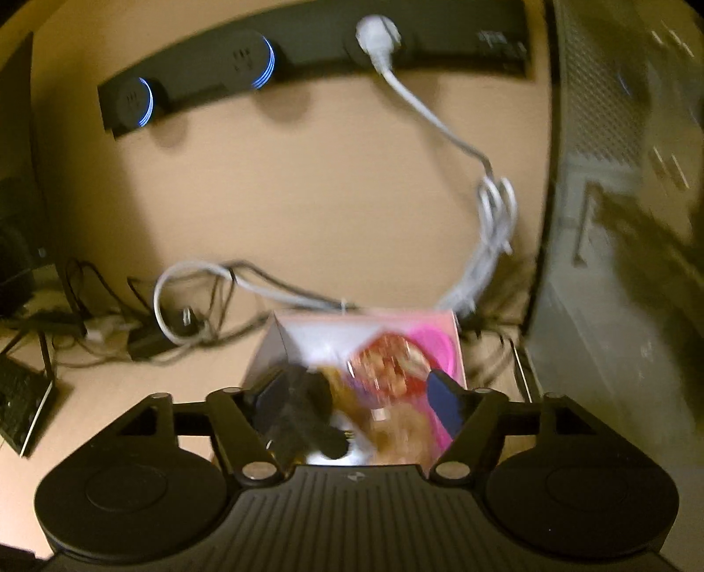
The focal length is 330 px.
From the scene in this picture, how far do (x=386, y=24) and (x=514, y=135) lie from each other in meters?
0.16

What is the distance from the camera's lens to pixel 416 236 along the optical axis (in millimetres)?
339

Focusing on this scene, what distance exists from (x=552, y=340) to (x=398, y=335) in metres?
0.14

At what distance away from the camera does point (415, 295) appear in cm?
37.7

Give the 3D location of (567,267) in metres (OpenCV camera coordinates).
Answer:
(0.173, -0.028, 0.231)

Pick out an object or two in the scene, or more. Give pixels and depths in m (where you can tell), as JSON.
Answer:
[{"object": "computer case", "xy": [616, 220]}, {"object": "pink disc", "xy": [429, 343], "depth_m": 0.308}, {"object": "red packet", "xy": [387, 361], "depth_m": 0.294}, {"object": "black socket strip", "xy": [308, 49], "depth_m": 0.232}, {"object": "black plush toy", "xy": [308, 409]}, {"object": "pink box", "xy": [453, 326], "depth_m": 0.297}]

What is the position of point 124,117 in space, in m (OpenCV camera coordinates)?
(-0.271, -0.214, 0.262)

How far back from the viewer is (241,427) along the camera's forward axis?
0.241 ft

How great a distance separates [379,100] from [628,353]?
0.956 feet

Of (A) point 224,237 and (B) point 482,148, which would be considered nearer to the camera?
(B) point 482,148

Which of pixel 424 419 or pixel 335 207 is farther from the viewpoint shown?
pixel 335 207

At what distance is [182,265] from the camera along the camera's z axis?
14.44 inches

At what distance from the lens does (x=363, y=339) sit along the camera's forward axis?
329mm

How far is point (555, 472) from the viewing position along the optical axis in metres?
0.05

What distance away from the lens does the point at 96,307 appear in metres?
0.45

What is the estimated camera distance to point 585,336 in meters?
0.20

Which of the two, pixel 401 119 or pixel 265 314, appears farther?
pixel 265 314

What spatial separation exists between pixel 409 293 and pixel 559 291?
0.578 feet
